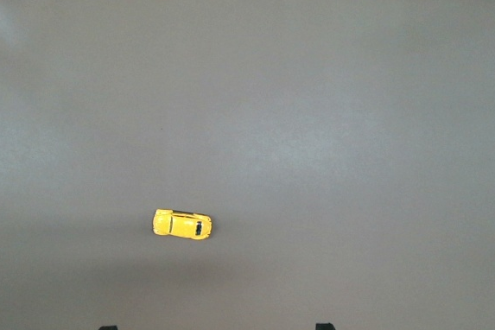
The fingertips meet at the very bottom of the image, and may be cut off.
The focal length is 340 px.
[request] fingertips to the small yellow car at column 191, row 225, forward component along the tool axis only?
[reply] approx. 42.0 cm
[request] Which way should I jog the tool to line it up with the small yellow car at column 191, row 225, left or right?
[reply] left
